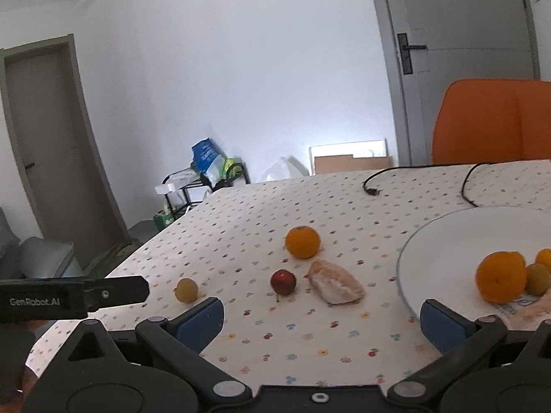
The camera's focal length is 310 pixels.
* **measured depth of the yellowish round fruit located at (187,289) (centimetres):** 30.0
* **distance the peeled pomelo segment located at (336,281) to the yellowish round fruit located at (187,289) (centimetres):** 16.0
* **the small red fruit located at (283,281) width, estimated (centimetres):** 2.6
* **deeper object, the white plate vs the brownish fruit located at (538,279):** white plate
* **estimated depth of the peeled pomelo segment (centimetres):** 26.8
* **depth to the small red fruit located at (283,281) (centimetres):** 28.6
